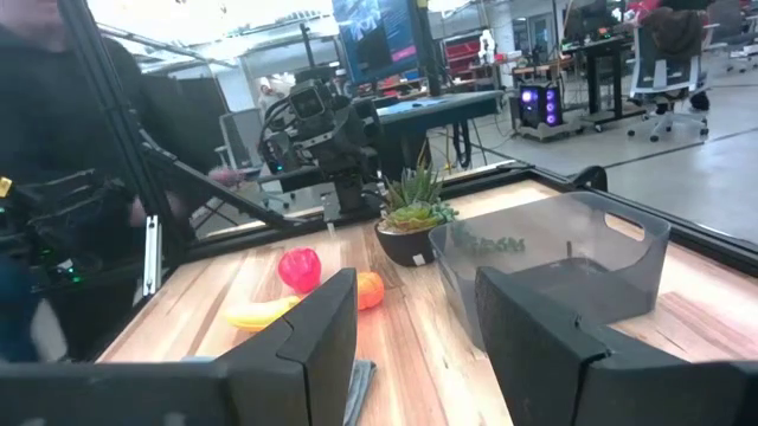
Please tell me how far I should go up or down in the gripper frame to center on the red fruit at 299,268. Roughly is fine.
Down 19 cm
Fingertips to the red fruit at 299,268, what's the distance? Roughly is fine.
Approx. 42 cm
